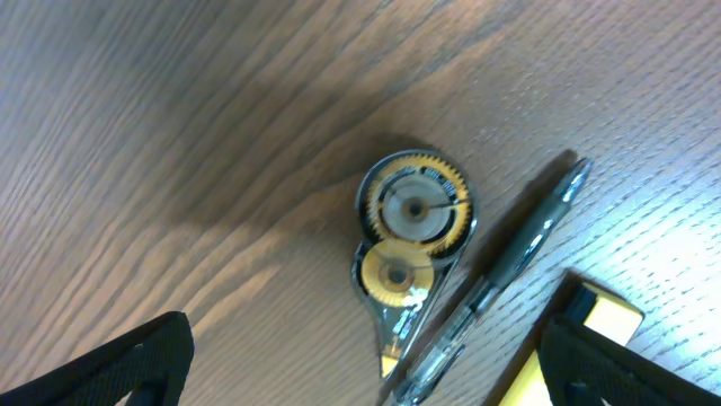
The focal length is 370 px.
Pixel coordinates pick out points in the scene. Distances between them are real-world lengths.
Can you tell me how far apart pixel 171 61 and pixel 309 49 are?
0.220 feet

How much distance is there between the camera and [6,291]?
0.216 metres

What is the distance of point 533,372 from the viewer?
0.143 metres

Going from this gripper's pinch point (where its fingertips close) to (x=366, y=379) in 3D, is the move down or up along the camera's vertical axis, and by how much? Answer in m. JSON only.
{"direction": "down", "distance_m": 0.049}

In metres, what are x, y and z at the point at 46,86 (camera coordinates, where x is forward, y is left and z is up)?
(0.185, 0.161, 0.060)

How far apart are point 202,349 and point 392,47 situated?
0.174 meters

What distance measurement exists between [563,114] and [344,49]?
0.290 ft

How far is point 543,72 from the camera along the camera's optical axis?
0.134 metres

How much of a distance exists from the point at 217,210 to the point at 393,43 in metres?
0.109

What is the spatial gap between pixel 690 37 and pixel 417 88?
92 millimetres

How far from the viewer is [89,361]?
6.7 cm

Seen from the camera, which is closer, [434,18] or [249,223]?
[434,18]

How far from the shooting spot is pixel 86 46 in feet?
0.577

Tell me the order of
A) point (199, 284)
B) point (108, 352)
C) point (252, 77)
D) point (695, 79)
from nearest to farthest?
point (108, 352), point (695, 79), point (252, 77), point (199, 284)

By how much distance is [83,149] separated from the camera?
18.6cm

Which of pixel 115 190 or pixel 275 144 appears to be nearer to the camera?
pixel 275 144

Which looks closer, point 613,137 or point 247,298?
point 613,137

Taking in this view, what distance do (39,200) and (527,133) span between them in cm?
24.8

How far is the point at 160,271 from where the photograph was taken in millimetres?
188

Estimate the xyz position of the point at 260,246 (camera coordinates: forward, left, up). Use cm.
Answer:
(17.2, 4.8, -2.0)

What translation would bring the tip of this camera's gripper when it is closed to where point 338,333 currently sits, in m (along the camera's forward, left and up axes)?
(0.075, 0.010, -0.027)

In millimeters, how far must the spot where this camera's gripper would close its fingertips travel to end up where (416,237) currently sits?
57

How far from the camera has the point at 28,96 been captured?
188mm

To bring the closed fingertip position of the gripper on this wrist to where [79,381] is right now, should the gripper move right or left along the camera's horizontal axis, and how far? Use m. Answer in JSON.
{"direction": "left", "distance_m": 0.047}

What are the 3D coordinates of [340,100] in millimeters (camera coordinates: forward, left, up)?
(152, 9, 42)

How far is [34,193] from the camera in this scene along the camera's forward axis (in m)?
0.198

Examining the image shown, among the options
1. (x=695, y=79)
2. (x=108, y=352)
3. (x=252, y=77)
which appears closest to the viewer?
(x=108, y=352)
